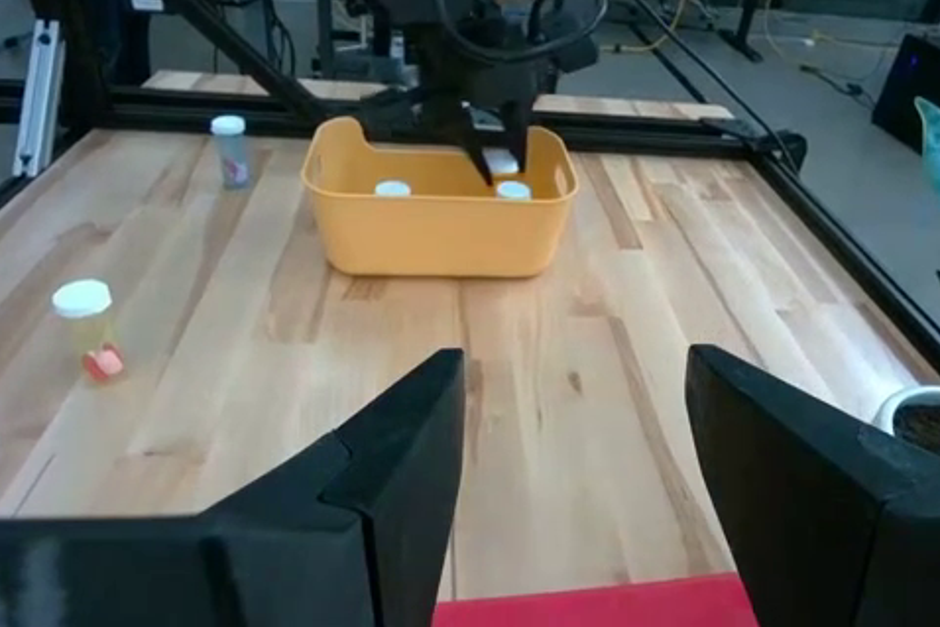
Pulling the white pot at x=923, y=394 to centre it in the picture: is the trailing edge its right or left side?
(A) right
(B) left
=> A
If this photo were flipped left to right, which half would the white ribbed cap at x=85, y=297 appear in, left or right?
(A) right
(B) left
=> A
